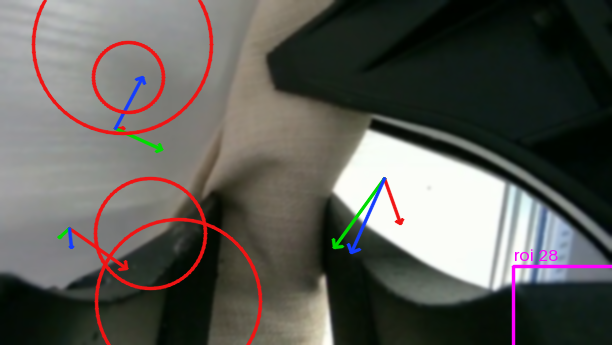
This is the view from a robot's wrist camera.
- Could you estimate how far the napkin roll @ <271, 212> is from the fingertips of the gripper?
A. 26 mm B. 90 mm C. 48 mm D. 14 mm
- D
